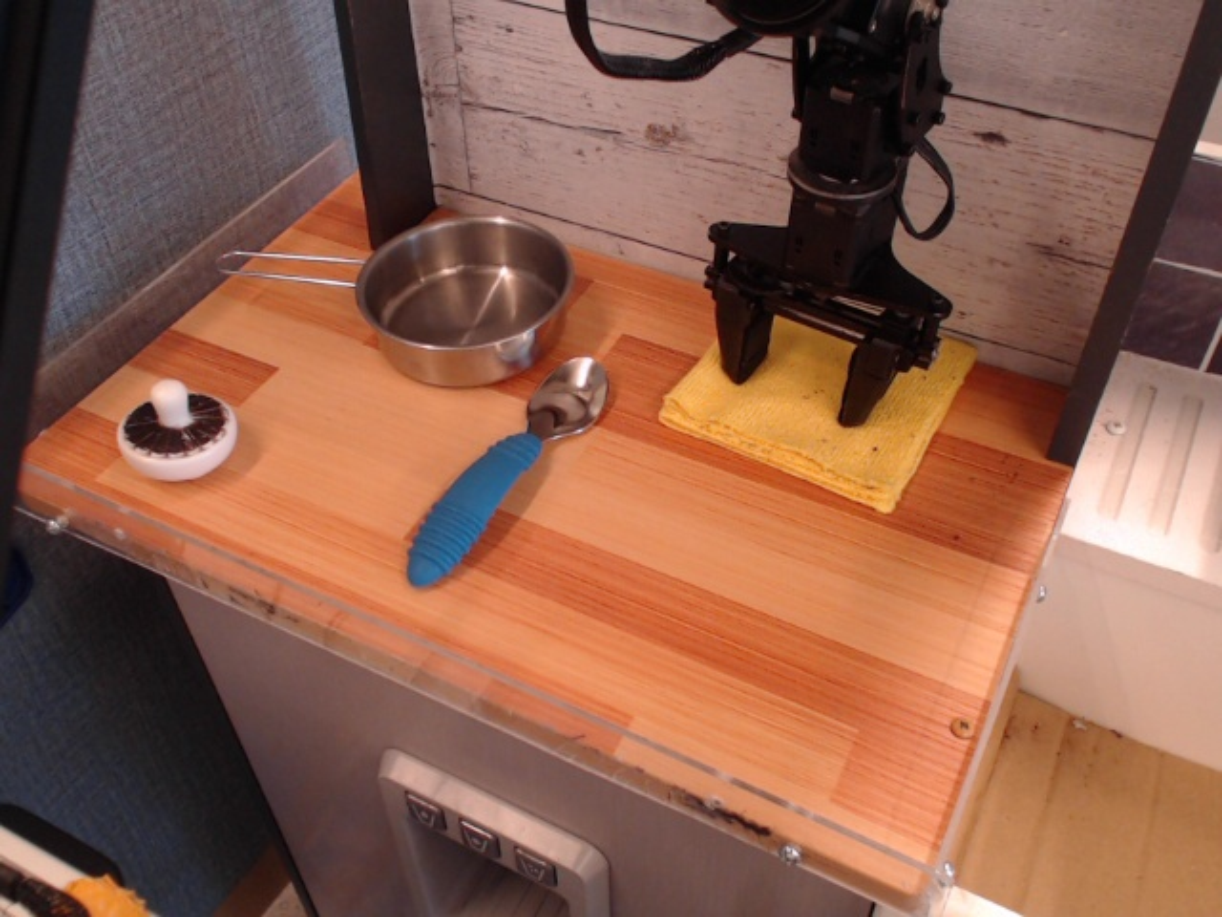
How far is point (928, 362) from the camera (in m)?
0.455
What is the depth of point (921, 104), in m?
0.399
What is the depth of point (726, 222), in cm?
47.9
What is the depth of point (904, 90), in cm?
38.1
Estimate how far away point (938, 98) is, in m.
0.412
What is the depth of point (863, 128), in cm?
39.8
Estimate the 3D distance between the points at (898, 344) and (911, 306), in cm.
1.6
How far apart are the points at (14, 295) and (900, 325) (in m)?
0.358
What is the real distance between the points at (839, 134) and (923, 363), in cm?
10.1
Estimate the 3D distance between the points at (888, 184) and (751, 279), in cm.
7.7
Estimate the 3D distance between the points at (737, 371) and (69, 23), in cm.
38.4
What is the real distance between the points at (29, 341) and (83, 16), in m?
0.042
